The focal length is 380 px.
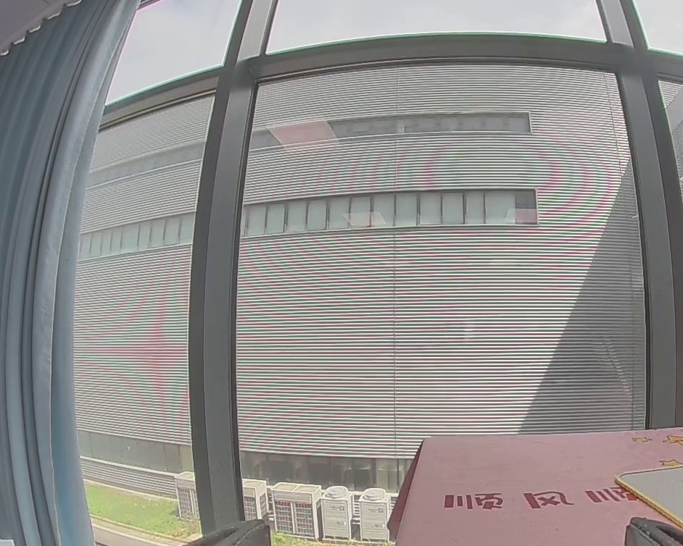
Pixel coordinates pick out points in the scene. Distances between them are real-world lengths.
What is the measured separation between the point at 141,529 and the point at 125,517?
3.62 inches

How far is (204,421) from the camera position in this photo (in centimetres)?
112.5

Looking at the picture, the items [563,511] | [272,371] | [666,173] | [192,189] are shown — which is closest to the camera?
[563,511]

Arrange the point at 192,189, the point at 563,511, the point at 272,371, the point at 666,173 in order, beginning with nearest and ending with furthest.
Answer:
1. the point at 563,511
2. the point at 666,173
3. the point at 272,371
4. the point at 192,189

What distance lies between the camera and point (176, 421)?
1328 millimetres

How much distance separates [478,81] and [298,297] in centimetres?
97.9

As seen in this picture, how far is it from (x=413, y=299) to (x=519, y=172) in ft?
1.785

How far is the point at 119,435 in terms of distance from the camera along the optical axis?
1.413 metres

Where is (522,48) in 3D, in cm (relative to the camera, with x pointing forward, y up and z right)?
(120.1, 84.5, 59.7)

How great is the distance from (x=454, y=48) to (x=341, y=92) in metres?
0.431

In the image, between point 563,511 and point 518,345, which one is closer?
point 563,511

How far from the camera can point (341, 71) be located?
1.395 meters

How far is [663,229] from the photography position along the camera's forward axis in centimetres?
86.9

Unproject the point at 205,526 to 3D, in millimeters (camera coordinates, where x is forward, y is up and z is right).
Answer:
(1092, -811, -498)

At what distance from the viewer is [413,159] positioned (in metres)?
1.254

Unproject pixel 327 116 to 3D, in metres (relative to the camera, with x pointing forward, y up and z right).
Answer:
(1.374, 0.562, -0.064)

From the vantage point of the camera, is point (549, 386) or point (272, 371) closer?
point (549, 386)

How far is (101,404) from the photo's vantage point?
146.1 centimetres

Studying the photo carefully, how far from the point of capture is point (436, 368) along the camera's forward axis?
3.689ft

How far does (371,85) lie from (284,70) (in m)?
0.336

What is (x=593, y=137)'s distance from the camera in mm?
1103

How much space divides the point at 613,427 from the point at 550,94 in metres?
1.171

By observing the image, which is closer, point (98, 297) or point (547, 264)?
point (547, 264)
